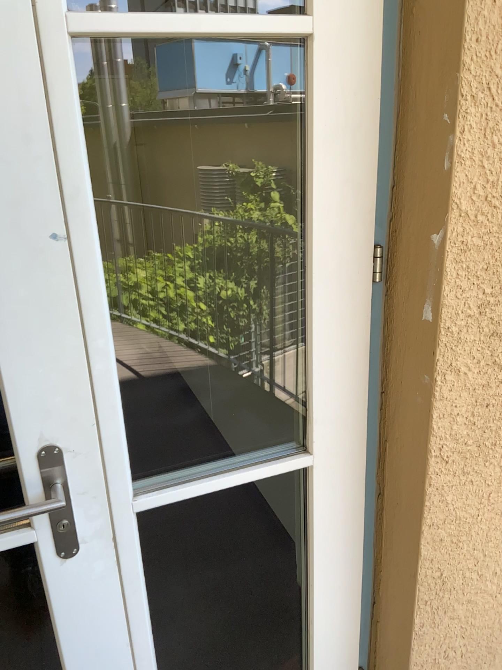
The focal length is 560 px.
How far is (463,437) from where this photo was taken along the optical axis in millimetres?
1070

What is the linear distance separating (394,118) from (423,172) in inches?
5.1

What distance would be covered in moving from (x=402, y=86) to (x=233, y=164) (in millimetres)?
1235

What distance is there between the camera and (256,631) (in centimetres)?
183

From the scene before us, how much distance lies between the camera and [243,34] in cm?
86

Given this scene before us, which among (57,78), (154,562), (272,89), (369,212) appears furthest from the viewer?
(154,562)

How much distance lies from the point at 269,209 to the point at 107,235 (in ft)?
7.51

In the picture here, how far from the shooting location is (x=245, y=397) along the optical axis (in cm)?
236

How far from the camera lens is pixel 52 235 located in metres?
0.82

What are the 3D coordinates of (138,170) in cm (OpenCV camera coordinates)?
(-77, -109, 386)

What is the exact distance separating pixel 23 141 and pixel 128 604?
0.86 m

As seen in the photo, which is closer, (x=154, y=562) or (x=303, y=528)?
(x=303, y=528)

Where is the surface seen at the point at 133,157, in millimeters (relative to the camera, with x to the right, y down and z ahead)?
(-803, -1174, 3848)

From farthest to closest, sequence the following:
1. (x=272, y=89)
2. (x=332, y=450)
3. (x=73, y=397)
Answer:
(x=272, y=89) → (x=332, y=450) → (x=73, y=397)

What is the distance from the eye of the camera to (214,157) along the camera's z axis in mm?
2332

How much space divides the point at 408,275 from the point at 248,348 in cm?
129

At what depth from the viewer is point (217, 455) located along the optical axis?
2.93 m

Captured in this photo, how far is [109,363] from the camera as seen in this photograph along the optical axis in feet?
3.02

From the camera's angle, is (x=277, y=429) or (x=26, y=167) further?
(x=277, y=429)

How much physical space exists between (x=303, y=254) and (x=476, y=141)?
334 millimetres

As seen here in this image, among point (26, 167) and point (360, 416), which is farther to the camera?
point (360, 416)

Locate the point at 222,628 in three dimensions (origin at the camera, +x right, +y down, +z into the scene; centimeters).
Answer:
(-9, 99, 184)

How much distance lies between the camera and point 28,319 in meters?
0.85
